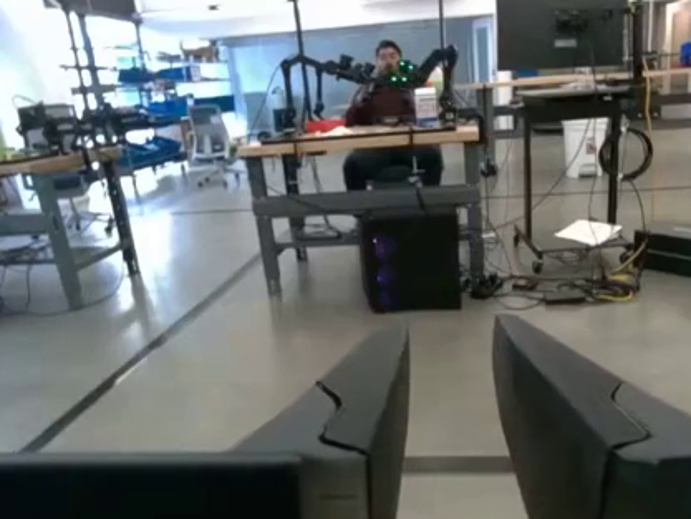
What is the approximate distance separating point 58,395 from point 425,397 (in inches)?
46.34

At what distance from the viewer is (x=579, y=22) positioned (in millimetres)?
2110

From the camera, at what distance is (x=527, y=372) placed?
0.08m

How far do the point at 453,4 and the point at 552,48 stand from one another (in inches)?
75.12

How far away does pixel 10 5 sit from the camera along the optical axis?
4.04 metres

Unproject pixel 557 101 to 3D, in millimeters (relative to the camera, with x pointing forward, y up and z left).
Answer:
(2078, 631, -849)

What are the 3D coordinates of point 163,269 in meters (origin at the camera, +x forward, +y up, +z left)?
(2.858, -0.049, 0.907)

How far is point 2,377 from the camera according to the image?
2.02m

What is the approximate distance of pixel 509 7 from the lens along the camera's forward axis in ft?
6.43

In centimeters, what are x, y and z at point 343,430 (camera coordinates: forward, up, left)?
(6.3, -2.0, 0.0)

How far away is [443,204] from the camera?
2041 mm

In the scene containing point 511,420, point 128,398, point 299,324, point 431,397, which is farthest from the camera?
point 299,324

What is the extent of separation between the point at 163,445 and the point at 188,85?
3633 millimetres

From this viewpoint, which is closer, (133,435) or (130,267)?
(133,435)

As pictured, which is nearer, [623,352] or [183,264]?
[623,352]

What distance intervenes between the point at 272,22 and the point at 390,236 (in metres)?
2.91

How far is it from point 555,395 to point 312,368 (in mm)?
1740

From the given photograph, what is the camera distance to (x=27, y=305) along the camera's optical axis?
2654mm

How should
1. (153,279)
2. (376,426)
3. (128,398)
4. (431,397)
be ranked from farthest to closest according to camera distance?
(153,279) > (128,398) > (431,397) > (376,426)

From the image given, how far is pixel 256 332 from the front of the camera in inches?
81.90

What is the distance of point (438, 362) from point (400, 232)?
529mm

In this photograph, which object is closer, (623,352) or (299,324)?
(623,352)

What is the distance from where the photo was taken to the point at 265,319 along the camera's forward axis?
2180mm
